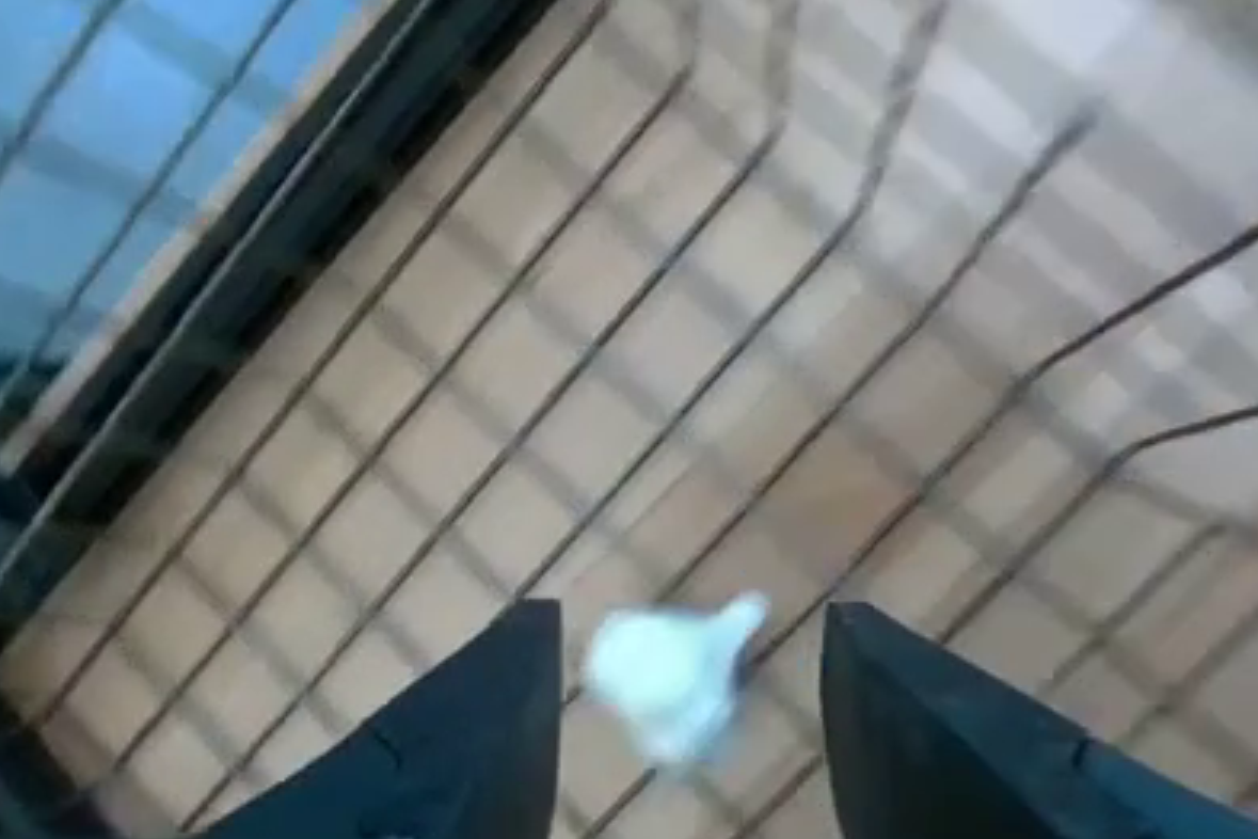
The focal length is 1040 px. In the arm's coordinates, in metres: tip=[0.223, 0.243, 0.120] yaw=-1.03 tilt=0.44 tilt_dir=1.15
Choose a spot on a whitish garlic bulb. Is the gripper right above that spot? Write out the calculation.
Whitish garlic bulb: pixel (670, 680)
Where the gripper would land: (800, 562)
Error right in the picture ≈ -0.025 m
Error up in the picture ≈ -0.025 m
Picture right, in the arm's axes = (cos(yaw), sin(yaw)) = (cos(-1.03), sin(-1.03)) = (0.515, -0.857)
Picture up, in the arm's axes = (-sin(yaw), cos(yaw)) = (0.857, 0.515)
Move = error right × picture right + error up × picture up = -0.025 × (0.515, -0.857) + (-0.025) × (0.857, 0.515) = (-0.034, 0.009) m
Goal = tip + move = (0.223, 0.243) + (-0.034, 0.009) = (0.189, 0.252) m
Distance to move = √((-0.034)² + 0.009²) = 0.035 m
Lined up (within 0.02 m)? 0.035 ≥ 0.02, so no
